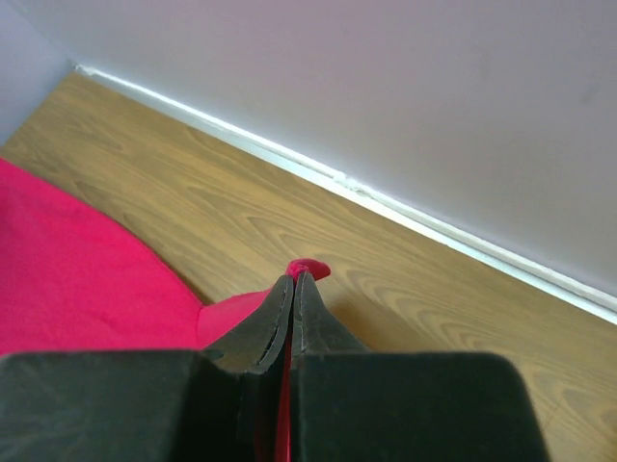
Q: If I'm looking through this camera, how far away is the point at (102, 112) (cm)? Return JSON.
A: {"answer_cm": 57.3}
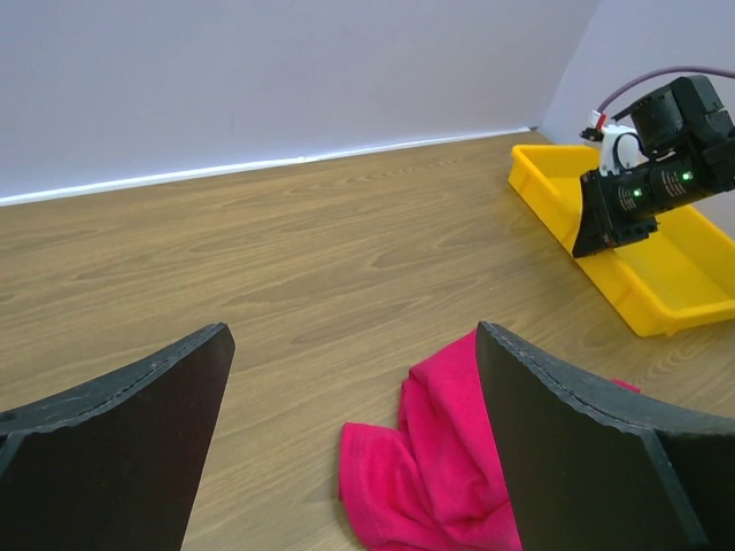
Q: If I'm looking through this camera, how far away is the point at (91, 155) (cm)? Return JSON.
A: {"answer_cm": 55.0}
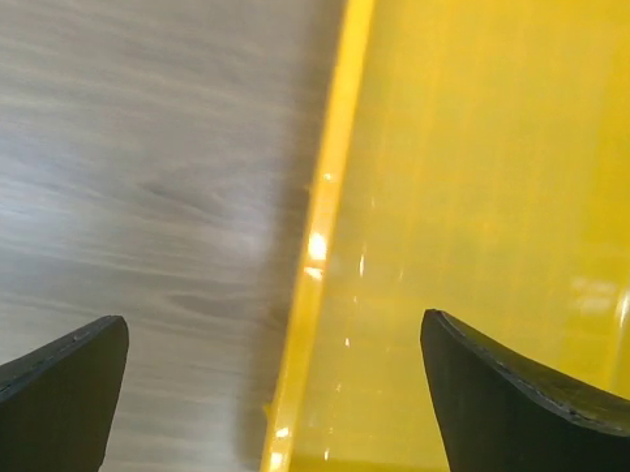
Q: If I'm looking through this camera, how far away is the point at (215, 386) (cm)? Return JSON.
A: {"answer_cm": 28.7}
